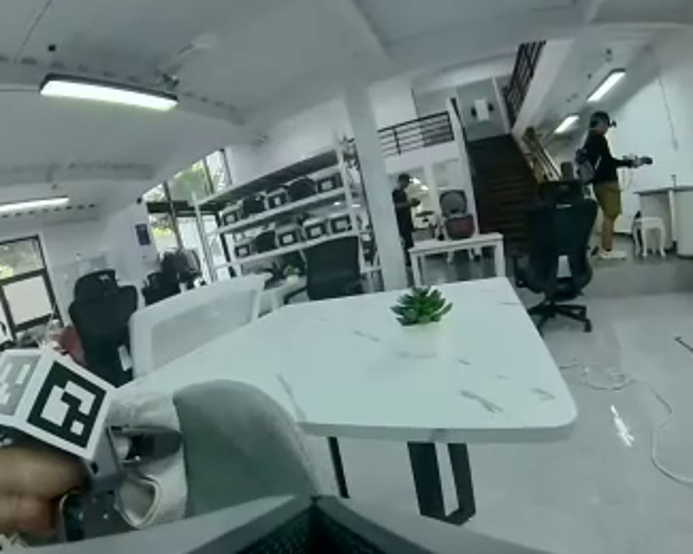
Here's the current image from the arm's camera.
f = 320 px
At what distance from the camera does the spot at (158, 335) appear? Roughly is fine.
Answer: 60 cm
Which is the more faraway one, the spot at (139, 75) or the spot at (570, 499)?
Answer: The spot at (139, 75)
Give me the range from the camera to the spot at (542, 527). Roughly is fine.
Answer: 73 cm
Which sits further from the lens, the spot at (103, 84) or the spot at (463, 235)?
Answer: The spot at (463, 235)
How far does the spot at (463, 235) sit from the spot at (542, 527)? Roughly is fine.
Answer: 245 cm
What's the camera's distance to the spot at (448, 194)? Roughly is fine.
Answer: 309 cm
